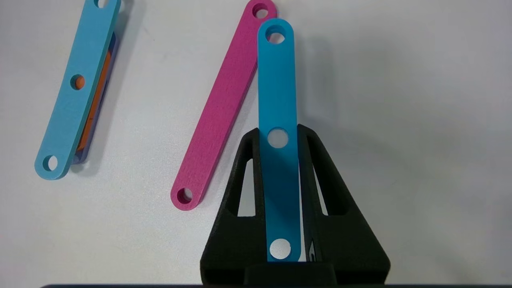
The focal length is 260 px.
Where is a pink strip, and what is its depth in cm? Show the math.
Pixel: (237, 71)
Opposite edges: (208, 98), (238, 110)
Apparent size = √((238 − 208)² + (110 − 98)²) = 32 px
Actual size ≈ 1.9 cm
Depth = focal length × actual size ÷ apparent size = 260 × 1.9 ÷ 32 = 15.4 cm
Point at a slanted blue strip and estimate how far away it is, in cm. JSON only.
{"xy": [98, 18], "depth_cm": 15.0}
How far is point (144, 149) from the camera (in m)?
0.158
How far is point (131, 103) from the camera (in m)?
0.160
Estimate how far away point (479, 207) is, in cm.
13.5
